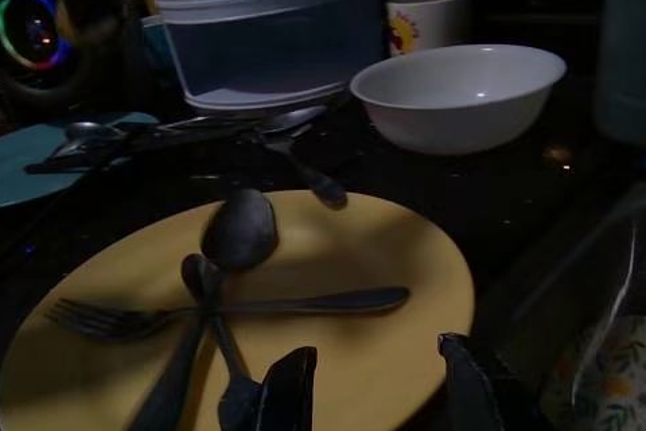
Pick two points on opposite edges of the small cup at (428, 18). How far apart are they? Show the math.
Physical span ≈ 7.6 cm
Edge pixels: (390, 25), (471, 12)
Apparent span = √((471 − 390)² + (25 − 12)²) = 82 px
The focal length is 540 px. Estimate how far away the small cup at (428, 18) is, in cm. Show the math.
Depth = focal length × physical span ÷ apparent span = 540 × 7.6 ÷ 82 = 50.0 cm
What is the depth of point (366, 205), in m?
0.308
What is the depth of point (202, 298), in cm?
27.6
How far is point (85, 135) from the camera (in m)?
0.522
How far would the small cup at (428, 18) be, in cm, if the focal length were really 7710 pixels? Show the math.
Depth = focal length × physical span ÷ apparent span = 7710 × 7.6 ÷ 82 = 714.6 cm
